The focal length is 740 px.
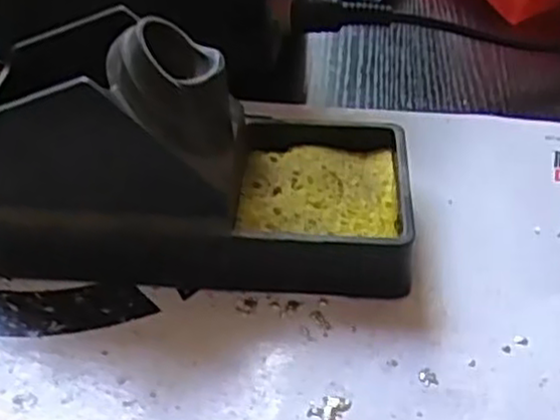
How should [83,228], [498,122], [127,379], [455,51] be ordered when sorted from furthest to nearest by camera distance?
[455,51] → [498,122] → [83,228] → [127,379]

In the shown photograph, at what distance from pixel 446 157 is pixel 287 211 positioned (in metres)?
0.090

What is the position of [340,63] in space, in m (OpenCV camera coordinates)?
(0.031, -0.075, 0.378)

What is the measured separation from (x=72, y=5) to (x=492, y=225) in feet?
0.697

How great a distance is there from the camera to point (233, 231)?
0.793 ft

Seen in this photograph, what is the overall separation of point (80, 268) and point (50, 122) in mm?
55

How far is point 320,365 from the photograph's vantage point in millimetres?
230

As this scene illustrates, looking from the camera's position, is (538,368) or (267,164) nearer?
(538,368)

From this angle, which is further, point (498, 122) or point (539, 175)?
point (498, 122)

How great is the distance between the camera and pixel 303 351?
234 mm

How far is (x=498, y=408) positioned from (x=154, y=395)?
0.102 meters

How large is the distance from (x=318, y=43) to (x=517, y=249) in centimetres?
16.1

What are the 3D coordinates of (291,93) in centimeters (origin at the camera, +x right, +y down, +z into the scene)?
(0.5, -5.4, 34.2)

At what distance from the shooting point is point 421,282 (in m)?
0.259

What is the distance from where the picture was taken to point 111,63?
0.229m

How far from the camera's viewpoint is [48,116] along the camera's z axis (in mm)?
226

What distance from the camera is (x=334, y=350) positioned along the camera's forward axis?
0.234m

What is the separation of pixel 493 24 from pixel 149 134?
0.827ft

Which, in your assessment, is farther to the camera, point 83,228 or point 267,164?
point 267,164

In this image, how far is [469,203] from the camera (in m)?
0.291

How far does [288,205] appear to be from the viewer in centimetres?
26.2

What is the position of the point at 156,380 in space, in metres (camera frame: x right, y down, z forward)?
(-0.038, 0.052, 0.224)

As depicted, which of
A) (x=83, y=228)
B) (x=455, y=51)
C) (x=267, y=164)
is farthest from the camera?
(x=455, y=51)
